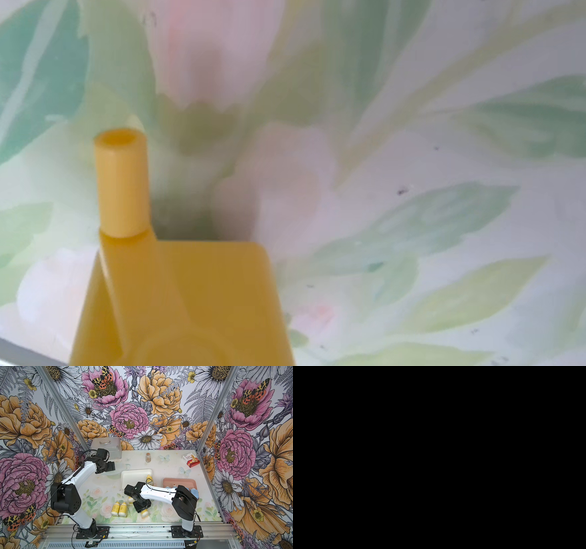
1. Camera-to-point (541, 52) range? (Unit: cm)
The depth is 12.4 cm.
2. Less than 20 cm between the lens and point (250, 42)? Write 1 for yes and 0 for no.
1
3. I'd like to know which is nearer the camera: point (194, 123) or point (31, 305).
Point (194, 123) is nearer.
